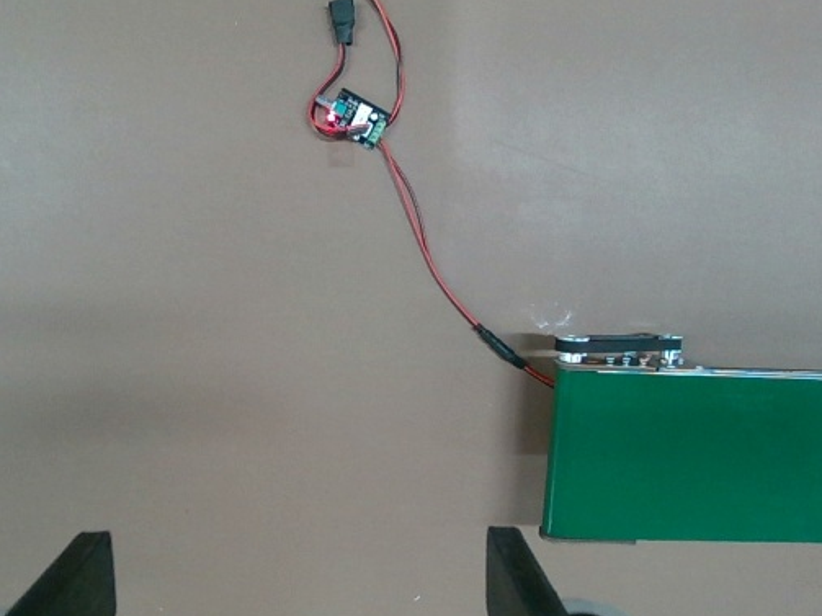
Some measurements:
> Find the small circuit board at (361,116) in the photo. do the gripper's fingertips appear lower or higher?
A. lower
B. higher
A
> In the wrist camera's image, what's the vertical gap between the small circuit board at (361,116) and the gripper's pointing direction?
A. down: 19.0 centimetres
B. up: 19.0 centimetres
B
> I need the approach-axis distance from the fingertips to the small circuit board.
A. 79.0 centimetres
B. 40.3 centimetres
B
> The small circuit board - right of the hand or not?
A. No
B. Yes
B
